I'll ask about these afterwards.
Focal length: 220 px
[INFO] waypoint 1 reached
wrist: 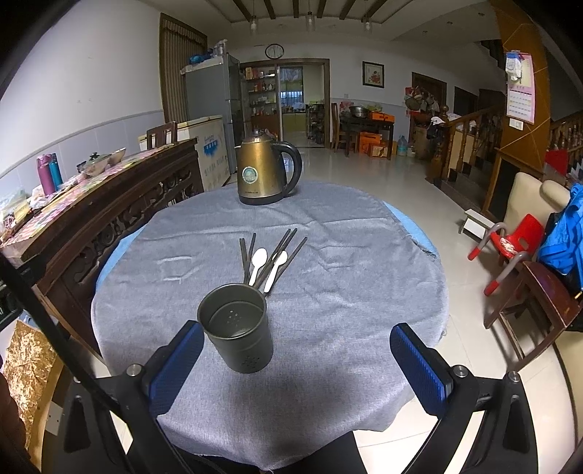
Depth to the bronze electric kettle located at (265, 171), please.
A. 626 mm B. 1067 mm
A.
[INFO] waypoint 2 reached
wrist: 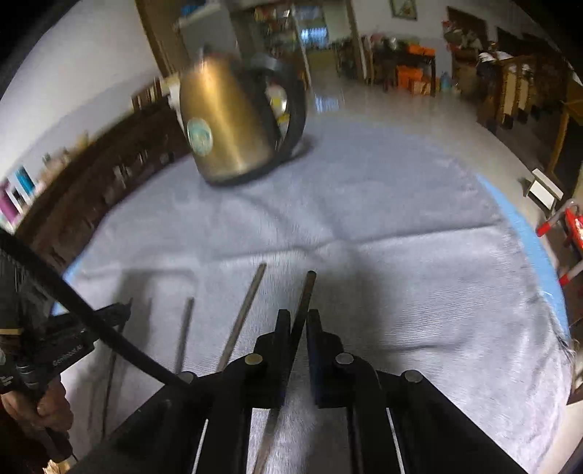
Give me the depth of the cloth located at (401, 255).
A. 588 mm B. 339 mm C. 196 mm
C.
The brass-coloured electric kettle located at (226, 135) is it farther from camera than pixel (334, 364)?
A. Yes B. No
A.
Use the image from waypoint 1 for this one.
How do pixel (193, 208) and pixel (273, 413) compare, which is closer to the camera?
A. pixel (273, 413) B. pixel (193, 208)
A.
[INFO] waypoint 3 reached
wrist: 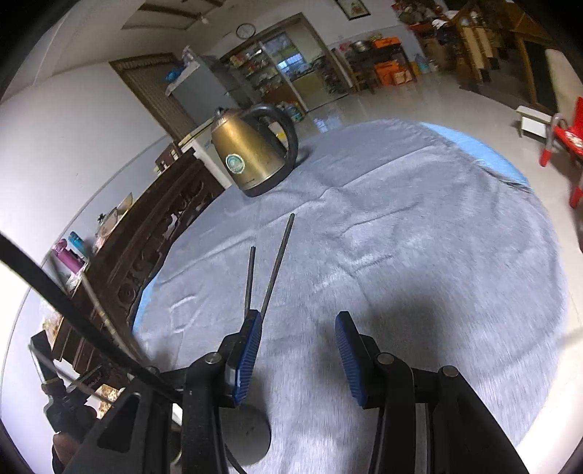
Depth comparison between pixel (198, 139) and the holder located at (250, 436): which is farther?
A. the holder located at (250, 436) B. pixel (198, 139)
B.
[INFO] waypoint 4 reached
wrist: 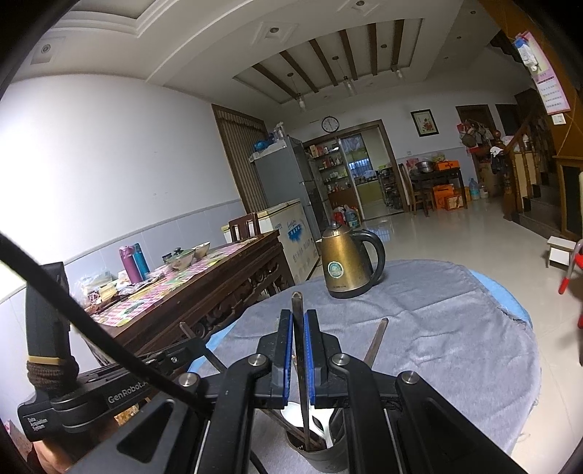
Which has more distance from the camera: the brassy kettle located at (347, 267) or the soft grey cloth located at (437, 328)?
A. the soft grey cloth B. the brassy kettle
B.
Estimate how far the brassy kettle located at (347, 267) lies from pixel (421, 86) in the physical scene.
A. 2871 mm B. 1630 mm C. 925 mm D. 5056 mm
D.
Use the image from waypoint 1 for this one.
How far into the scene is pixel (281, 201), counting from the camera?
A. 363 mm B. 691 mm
B.
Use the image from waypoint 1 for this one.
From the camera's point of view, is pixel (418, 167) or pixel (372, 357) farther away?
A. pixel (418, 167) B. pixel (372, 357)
A.
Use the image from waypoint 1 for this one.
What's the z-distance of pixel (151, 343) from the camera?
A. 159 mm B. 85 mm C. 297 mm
C.
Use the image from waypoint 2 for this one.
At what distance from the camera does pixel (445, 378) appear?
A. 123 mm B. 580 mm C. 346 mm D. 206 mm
A.
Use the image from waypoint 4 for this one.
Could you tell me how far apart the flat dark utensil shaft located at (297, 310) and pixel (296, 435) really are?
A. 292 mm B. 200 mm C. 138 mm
B.
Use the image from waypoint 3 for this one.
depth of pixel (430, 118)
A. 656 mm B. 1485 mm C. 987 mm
B.
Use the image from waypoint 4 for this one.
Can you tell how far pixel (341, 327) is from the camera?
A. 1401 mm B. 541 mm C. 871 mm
B.
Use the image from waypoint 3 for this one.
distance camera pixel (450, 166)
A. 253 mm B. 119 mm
A.
